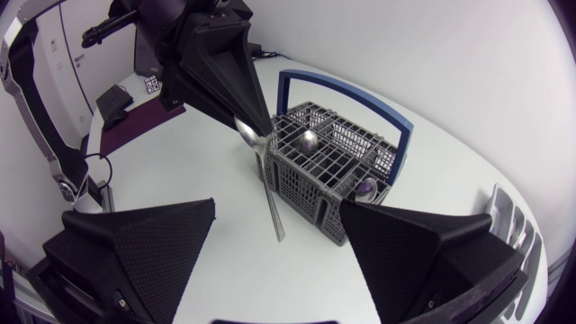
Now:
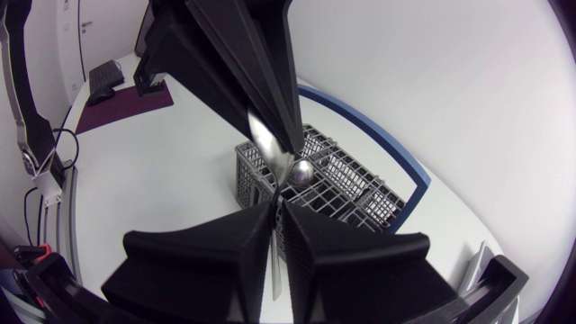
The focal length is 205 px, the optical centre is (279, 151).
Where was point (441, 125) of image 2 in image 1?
[436, 79]
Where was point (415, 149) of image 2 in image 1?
[416, 106]
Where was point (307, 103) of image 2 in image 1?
[307, 83]
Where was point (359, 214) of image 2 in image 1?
[363, 167]
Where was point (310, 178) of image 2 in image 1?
[317, 144]
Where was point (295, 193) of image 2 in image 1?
[306, 158]
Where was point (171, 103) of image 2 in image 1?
[183, 110]
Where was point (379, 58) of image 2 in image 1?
[364, 27]
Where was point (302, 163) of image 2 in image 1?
[307, 133]
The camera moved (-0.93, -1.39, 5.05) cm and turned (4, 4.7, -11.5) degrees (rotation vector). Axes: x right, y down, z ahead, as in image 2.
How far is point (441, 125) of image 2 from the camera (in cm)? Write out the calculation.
Match in image 1: (436, 79)
Lens distortion: too large to triangulate
Depth by eye ~ 48.1 cm
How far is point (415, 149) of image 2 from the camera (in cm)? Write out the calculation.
Match in image 1: (416, 106)
Lens distortion: too large to triangulate
Depth by eye ~ 57.9 cm
